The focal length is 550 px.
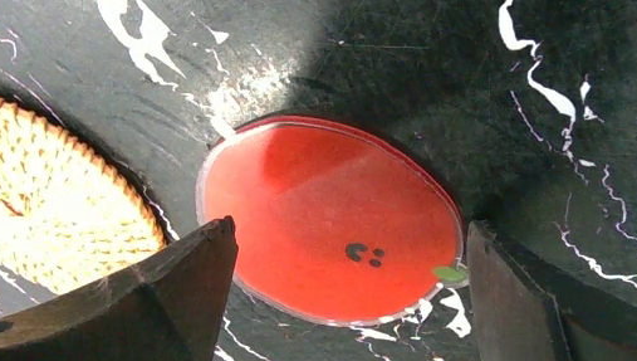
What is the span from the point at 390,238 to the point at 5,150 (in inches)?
4.84

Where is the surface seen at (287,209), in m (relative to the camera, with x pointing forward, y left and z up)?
(0.163, 0.009, -0.008)

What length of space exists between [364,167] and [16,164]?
114 mm

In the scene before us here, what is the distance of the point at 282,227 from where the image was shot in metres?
0.169

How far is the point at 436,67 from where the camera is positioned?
4.67 inches

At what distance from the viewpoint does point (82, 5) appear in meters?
0.139

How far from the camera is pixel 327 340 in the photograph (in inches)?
8.29

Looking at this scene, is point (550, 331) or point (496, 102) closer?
point (550, 331)

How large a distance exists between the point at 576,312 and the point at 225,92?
3.91 inches

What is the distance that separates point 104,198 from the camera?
18.1 cm

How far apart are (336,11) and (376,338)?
12.6 cm

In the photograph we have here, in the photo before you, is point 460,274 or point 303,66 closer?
point 303,66

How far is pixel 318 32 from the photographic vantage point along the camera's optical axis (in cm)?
12.3

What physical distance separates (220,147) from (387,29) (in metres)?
0.063

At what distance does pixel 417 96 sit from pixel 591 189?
0.048 m

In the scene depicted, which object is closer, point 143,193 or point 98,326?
point 98,326

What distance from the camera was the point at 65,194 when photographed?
186 mm

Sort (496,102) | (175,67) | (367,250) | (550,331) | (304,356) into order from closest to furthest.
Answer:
1. (550,331)
2. (496,102)
3. (175,67)
4. (367,250)
5. (304,356)

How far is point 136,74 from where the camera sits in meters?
0.149

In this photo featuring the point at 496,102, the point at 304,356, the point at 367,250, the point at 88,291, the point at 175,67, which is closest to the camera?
the point at 88,291

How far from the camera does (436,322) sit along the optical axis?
0.595 ft

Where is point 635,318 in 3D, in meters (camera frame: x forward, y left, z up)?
(0.075, -0.046, -0.020)

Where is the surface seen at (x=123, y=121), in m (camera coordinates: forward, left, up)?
(0.163, 0.055, 0.017)
